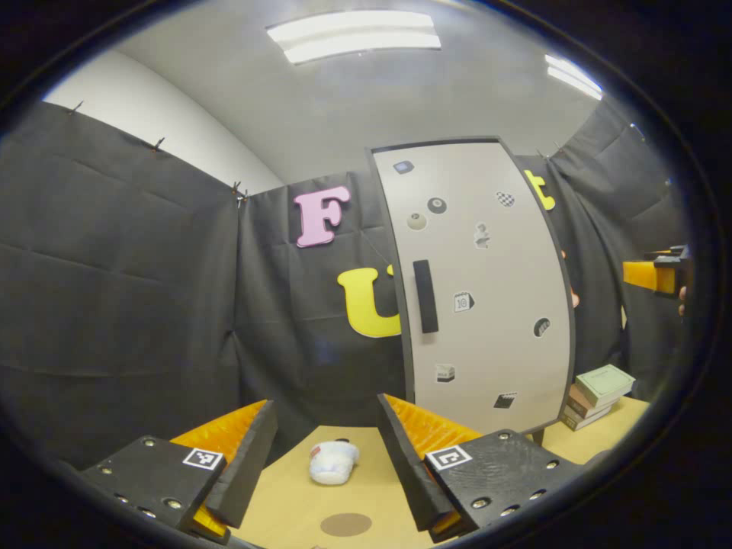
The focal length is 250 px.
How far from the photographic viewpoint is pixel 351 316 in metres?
1.05

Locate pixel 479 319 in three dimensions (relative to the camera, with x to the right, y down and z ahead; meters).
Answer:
(0.229, 0.100, 0.444)

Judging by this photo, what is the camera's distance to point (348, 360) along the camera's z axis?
99.8 cm

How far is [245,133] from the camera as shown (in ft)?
7.51

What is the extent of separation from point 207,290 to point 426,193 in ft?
3.63

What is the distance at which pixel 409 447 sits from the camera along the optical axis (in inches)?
3.25

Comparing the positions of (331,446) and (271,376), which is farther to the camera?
(271,376)

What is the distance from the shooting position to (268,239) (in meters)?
1.29

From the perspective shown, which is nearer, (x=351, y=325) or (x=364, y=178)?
(x=351, y=325)

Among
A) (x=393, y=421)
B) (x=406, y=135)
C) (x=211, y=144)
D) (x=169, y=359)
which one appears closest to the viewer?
(x=393, y=421)

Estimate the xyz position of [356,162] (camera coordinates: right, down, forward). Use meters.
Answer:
(-0.079, -1.781, 3.106)

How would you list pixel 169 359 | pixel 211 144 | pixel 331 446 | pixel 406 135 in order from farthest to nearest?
pixel 406 135
pixel 211 144
pixel 169 359
pixel 331 446

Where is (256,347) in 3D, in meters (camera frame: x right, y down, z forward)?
(-0.526, 0.411, 1.060)

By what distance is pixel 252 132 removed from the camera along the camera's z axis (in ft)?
7.56

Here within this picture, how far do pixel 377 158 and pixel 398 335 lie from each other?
0.76 meters

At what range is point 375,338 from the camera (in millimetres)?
1010

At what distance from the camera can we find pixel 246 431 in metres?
0.09

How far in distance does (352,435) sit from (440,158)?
3.911ft

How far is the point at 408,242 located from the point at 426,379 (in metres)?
0.33

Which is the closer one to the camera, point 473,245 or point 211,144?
point 473,245

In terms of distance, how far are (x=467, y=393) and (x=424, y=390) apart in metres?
0.09

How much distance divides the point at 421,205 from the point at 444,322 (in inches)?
11.90

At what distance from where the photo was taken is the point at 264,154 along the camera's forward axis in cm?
276.5
